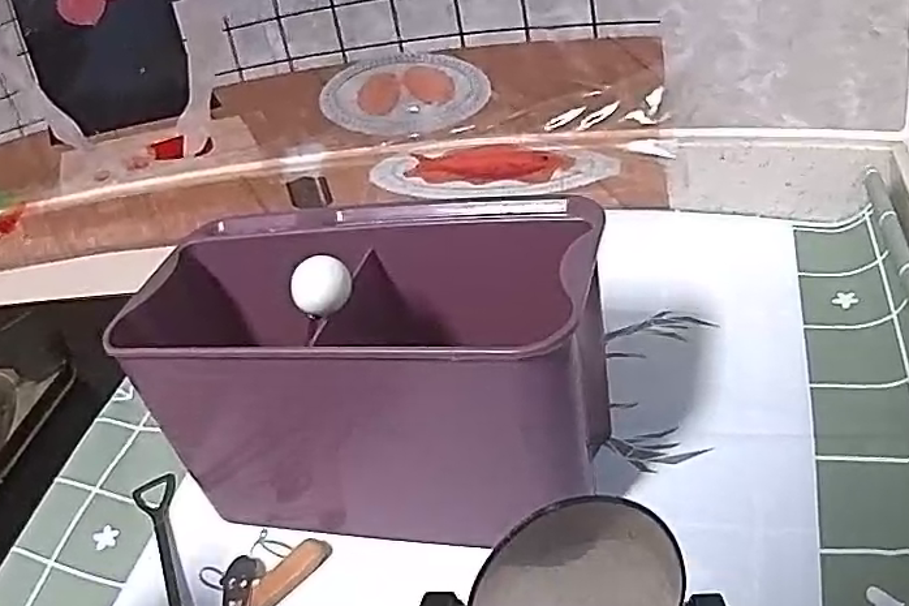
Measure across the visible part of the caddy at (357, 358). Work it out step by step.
Real size ≈ 13.7 cm
Endpoints: (353, 207), (363, 538)
Size in pixels = √((363 − 353)² + (538 − 207)²) = 331 px
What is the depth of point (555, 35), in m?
0.44
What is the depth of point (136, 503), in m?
0.36
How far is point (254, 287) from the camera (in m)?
0.34
